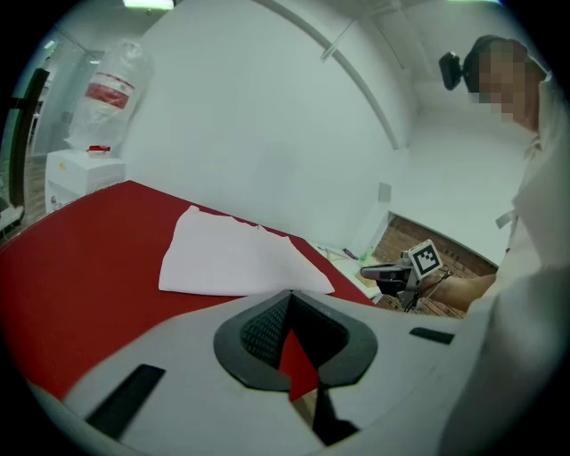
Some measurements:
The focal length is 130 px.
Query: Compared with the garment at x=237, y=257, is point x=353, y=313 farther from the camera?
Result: nope
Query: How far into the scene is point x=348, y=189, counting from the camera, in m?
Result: 1.105 m.
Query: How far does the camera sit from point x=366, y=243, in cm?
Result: The camera is 137.1 cm from point x=366, y=243.
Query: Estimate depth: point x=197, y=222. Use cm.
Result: The depth is 43.7 cm.
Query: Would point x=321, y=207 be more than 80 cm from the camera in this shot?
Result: yep
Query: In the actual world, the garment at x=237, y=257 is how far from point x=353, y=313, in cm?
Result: I get 37.6 cm.
